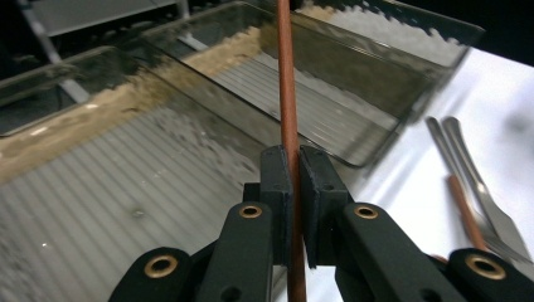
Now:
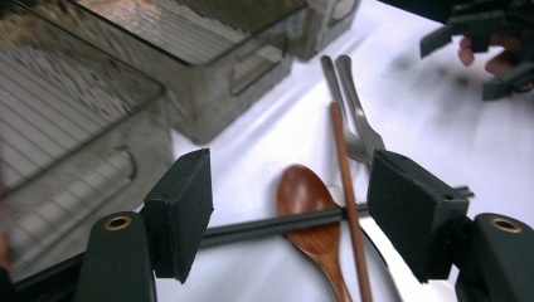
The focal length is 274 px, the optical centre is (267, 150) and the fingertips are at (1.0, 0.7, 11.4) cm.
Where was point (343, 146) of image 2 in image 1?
[475, 230]
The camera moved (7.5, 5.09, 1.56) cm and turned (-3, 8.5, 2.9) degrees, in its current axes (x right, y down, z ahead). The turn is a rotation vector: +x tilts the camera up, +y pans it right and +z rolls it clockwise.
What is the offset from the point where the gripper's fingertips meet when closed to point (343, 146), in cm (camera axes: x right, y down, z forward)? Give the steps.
Same point in image 1: (475, 230)
Lens distortion: small
With the camera's turn undone = (475, 230) rotated by (3, -8.5, -2.9) degrees = (418, 200)
Shift in x = 418 - 343 = 75 px
Pixels from centre = 418 - 267 = 151 px
Depth = (focal length * move right - pixels from centre * move ahead) / shift = (274 * 7.5 - 151 * 1.56) / 75 = (2055 - 235.56) / 75 = 1819.44 / 75 = 24.3 cm
Right of the camera = (x - centre x) * depth / focal length = (343 - 267) * 24.3 / 274 = 6.7 cm
Down from the camera = (y - centre y) * depth / focal length = (146 - 150) * 24.3 / 274 = -0.4 cm
From the fingertips = (right, down, depth) - fingertips = (6.7, -0.4, 24.3) - (1.0, 0.7, 11.4) = (5.7, -1.1, 12.9) cm
If I closed now, would that point be between the fingertips? no
